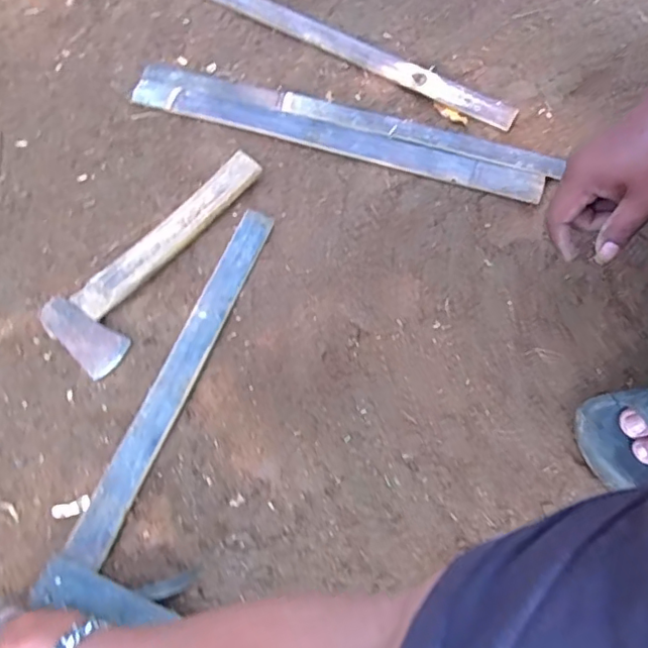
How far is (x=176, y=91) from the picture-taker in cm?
67.3

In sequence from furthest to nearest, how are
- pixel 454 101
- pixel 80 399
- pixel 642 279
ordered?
pixel 454 101
pixel 642 279
pixel 80 399

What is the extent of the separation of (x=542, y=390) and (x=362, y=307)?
188 mm

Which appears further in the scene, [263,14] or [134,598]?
[263,14]

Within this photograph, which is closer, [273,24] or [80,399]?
[80,399]

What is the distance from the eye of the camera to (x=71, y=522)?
486 mm

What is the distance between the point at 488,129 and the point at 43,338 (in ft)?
1.737

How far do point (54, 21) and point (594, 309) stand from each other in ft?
2.400

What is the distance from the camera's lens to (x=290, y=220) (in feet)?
2.036

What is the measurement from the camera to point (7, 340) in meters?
0.558

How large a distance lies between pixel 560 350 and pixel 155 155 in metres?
0.481

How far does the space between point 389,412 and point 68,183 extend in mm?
426

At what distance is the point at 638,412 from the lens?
1.625 ft

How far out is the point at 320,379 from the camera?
542 millimetres

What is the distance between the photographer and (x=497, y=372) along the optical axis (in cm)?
54.6

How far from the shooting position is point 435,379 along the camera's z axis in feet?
1.786

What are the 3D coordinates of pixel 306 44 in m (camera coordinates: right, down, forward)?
(-0.022, -0.349, 0.721)

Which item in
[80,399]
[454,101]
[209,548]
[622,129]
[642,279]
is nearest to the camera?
[622,129]

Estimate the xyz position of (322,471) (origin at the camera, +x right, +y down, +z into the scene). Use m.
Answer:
(-0.001, 0.129, 0.502)

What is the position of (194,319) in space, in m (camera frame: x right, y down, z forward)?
(-0.124, -0.004, 0.550)

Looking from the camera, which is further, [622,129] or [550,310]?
[550,310]

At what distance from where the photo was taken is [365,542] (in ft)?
1.577

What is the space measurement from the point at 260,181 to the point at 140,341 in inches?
8.59
